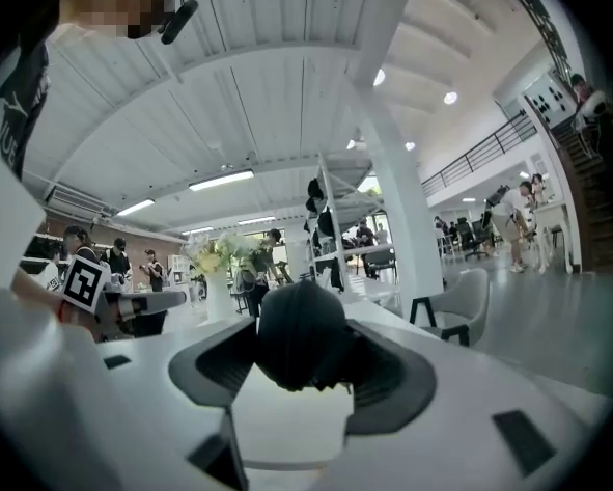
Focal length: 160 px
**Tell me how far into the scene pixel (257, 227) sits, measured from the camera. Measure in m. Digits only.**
5.10

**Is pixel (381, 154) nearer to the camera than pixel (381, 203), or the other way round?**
pixel (381, 154)

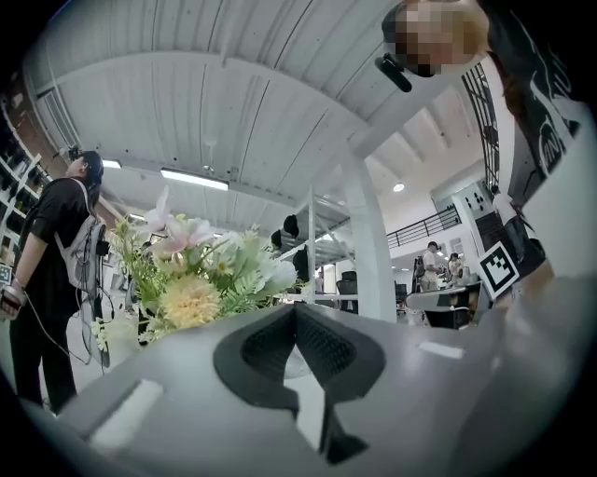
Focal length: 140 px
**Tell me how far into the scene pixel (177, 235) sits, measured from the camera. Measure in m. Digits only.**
0.13

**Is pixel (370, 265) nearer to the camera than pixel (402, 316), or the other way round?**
pixel (370, 265)

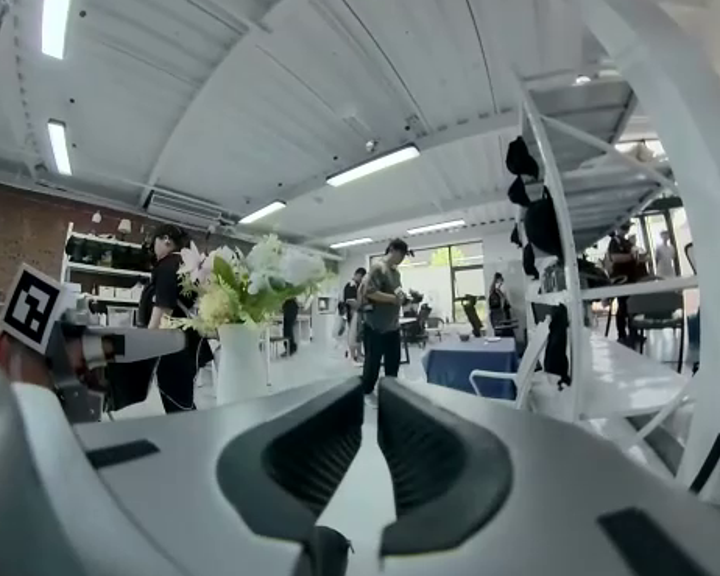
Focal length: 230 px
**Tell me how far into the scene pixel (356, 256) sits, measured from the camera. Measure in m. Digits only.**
5.33

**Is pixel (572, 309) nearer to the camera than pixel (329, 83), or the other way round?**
pixel (572, 309)

